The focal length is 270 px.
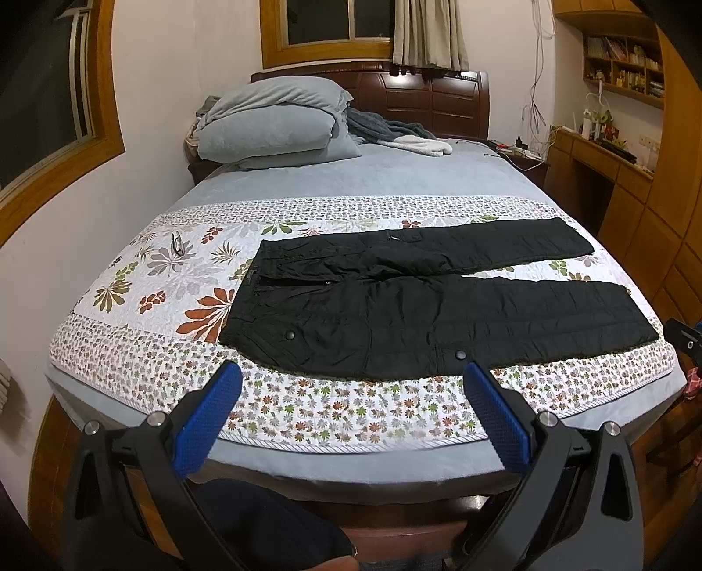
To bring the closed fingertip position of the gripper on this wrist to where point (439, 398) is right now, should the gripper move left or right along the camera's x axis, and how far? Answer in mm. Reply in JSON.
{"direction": "right", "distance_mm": 125}

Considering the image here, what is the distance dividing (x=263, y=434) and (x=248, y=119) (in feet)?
4.210

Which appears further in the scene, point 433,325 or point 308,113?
point 308,113

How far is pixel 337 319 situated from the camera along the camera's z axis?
17.39 inches

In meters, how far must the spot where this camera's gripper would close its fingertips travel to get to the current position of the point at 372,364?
0.261

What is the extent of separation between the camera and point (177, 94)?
1268 millimetres

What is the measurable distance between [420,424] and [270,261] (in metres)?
0.461

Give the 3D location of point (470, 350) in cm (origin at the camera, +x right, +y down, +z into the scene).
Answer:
(18.5, 9.7, 38.7)

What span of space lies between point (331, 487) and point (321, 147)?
4.197 ft

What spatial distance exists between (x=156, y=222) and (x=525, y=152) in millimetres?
2459

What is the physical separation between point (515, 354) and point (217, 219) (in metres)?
0.919

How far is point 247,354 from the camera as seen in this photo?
402 millimetres

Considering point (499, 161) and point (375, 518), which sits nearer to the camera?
point (375, 518)

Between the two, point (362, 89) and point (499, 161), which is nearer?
point (499, 161)

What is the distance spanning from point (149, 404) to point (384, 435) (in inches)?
15.08

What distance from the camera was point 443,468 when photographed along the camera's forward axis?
27.9cm

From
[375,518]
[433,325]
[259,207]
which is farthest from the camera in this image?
[259,207]

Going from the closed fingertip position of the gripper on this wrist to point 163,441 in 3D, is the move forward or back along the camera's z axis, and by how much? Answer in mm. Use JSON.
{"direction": "back", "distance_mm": 71}

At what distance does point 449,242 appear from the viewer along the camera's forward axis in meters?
0.626

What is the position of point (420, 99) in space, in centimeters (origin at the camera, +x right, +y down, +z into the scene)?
(50.2, -139.4, 158.5)

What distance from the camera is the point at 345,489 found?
0.950 ft

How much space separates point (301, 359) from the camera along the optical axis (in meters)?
0.388

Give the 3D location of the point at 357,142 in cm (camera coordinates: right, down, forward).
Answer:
(3.1, -84.5, 139.9)

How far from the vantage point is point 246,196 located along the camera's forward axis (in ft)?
3.125

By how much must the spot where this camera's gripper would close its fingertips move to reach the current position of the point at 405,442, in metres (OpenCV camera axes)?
(0.071, 0.168, 0.180)

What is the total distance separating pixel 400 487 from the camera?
281 millimetres

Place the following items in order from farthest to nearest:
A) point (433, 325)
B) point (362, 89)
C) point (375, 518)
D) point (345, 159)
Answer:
1. point (362, 89)
2. point (345, 159)
3. point (375, 518)
4. point (433, 325)
